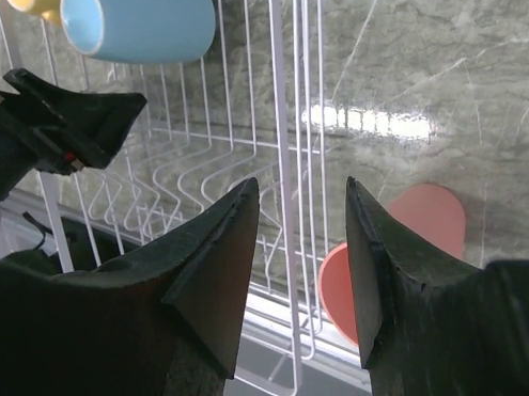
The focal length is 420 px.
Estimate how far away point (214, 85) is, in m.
0.442
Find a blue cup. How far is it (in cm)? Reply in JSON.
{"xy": [151, 16], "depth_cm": 33.5}
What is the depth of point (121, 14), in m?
0.317
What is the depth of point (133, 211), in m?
0.573
